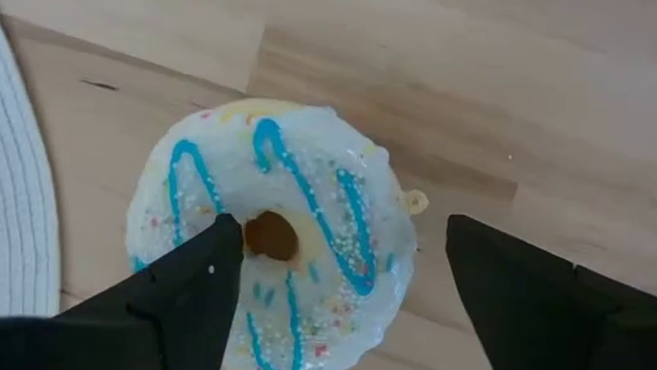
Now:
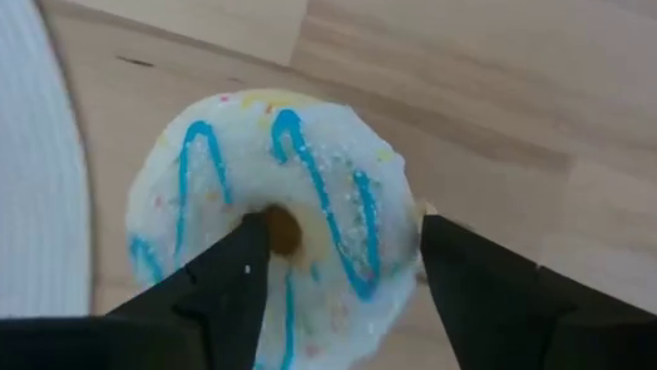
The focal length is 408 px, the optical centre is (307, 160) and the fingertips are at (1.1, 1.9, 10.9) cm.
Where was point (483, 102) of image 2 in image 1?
[436, 131]
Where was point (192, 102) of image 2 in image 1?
[173, 123]
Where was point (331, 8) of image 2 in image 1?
[287, 37]
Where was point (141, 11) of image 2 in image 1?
[104, 37]
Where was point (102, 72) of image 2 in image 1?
[68, 95]
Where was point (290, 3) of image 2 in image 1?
[246, 32]
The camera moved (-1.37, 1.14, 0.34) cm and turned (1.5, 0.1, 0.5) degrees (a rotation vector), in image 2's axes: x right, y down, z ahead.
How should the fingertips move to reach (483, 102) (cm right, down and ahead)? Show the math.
Same point in image 1: (436, 131)
Lens distortion: small
Without the rotation = (436, 131) rotated by (-1.5, -0.1, -0.5) degrees = (435, 141)
Parallax in x = 435 - 483 = -48 px
Pixels from centre = 435 - 307 = 128 px
Depth = (focal length × move right - pixels from centre × move ahead) / parallax = (408 × (-1.37) - 128 × 0.34) / (-48) = (-558.96 - 43.52) / (-48) = -602.48 / (-48) = 12.6 cm
Right of the camera = (x - centre x) × depth / focal length = (483 - 307) × 12.6 / 408 = 5.4 cm
Down from the camera = (y - centre y) × depth / focal length = (102 - 160) × 12.6 / 408 = -1.8 cm
From the fingertips = (right, down, depth) - fingertips = (5.4, -1.8, 12.6) - (1.1, 1.9, 10.9) = (4.3, -3.7, 1.7) cm
Between the fingers? no
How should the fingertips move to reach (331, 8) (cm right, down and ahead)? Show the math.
Same point in image 1: (287, 37)
Lens distortion: small
Without the rotation = (287, 37) rotated by (-1.5, -0.1, -0.5) degrees = (285, 49)
Parallax in x = 285 - 331 = -46 px
Pixels from centre = 285 - 307 = -22 px
Depth = (focal length × move right - pixels from centre × move ahead) / parallax = (408 × (-1.37) - (-22) × 0.34) / (-46) = (-558.96 - (-7.48)) / (-46) = -551.48 / (-46) = 12.0 cm
Right of the camera = (x - centre x) × depth / focal length = (331 - 307) × 12.0 / 408 = 0.7 cm
Down from the camera = (y - centre y) × depth / focal length = (8 - 160) × 12.0 / 408 = -4.5 cm
From the fingertips = (right, down, depth) - fingertips = (0.7, -4.5, 12.0) - (1.1, 1.9, 10.9) = (-0.4, -6.4, 1.1) cm
Between the fingers? no
